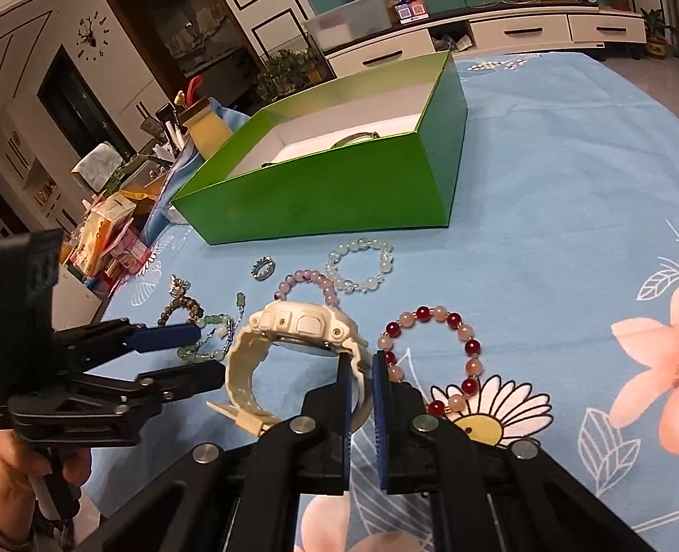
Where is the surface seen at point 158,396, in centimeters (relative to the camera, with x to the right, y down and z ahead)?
(-9.4, 6.1, 13.8)

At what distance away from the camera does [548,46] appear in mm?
1157

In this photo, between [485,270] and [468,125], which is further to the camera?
[468,125]

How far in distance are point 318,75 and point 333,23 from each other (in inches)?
15.84

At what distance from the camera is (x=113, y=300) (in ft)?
1.405

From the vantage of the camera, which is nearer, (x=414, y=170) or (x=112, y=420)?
(x=112, y=420)

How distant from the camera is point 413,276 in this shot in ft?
0.641

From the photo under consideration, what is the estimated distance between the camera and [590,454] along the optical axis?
8.8 cm

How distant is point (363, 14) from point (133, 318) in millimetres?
1819

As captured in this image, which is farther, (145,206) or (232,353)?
(145,206)

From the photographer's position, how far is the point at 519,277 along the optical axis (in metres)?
0.159

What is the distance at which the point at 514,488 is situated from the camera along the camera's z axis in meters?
0.053

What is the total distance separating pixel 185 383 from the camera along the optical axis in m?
0.153

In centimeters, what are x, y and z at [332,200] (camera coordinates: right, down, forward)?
(-0.5, -5.4, 22.5)

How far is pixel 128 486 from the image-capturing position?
18.0cm

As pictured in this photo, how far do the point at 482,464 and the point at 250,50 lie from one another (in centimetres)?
248.0

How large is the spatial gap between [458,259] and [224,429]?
0.607 ft
